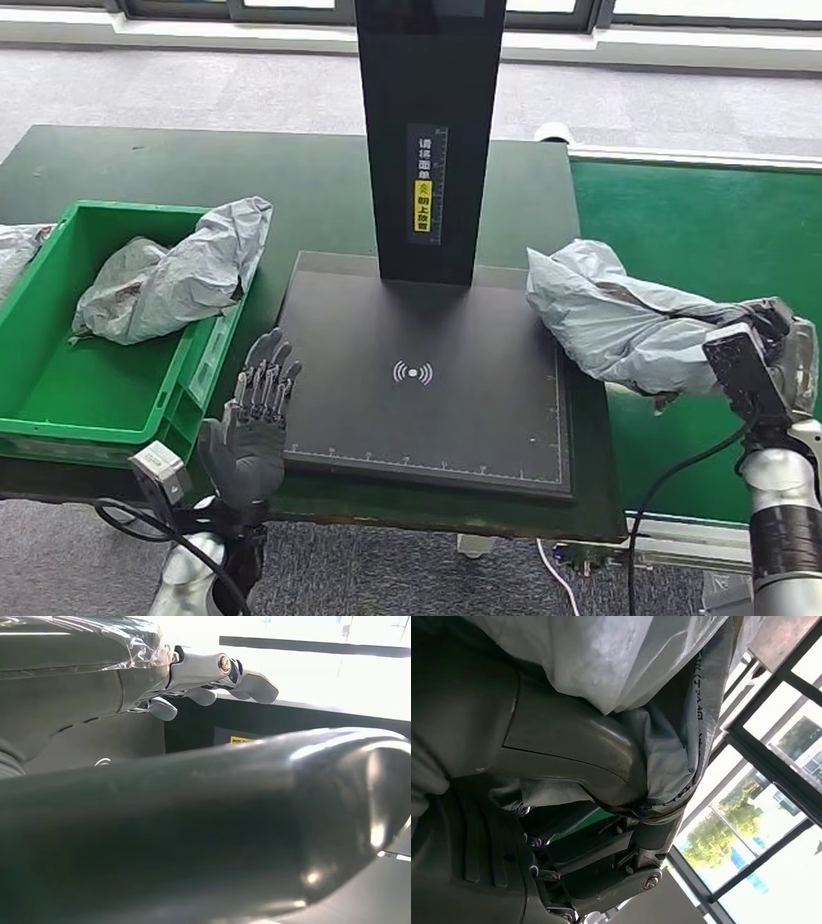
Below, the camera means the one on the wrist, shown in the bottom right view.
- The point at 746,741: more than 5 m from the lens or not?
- No
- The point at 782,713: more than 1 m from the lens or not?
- Yes
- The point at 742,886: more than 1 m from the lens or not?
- Yes
